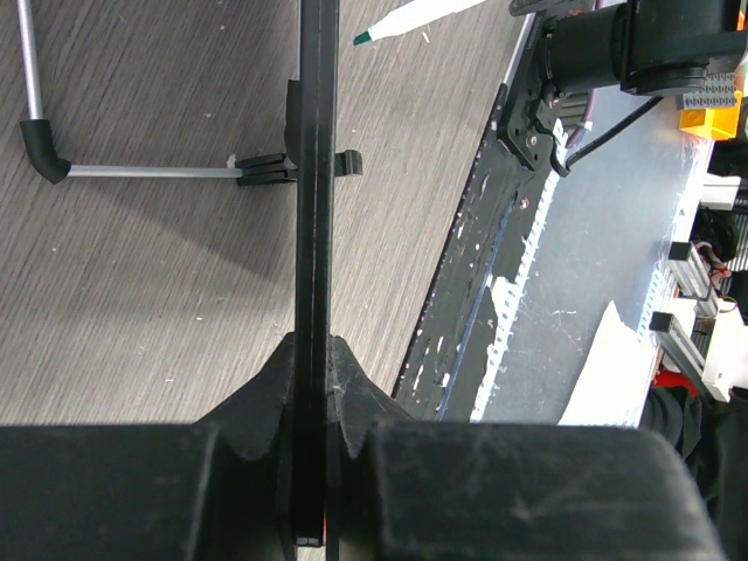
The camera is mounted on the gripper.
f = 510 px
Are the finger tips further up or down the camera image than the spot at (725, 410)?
In the camera image, the finger tips appear further up.
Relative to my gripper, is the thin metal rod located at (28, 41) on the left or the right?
Confirmed: left.
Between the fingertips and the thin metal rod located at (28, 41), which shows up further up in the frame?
The thin metal rod located at (28, 41) is further up in the frame.
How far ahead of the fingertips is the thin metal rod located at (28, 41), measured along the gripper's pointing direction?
The thin metal rod located at (28, 41) is 12.0 cm ahead.
